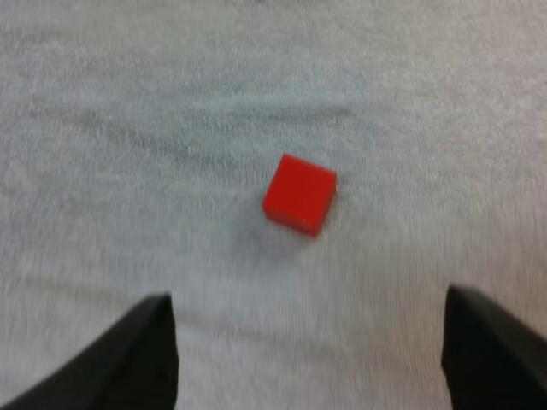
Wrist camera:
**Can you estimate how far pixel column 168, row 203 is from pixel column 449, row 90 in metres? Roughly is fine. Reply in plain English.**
Looks like 0.23 m.

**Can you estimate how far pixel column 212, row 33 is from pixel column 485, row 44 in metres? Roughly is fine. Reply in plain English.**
Looks like 0.22 m.

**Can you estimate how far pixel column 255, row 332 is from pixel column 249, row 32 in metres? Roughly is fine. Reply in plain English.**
Looks like 0.24 m.

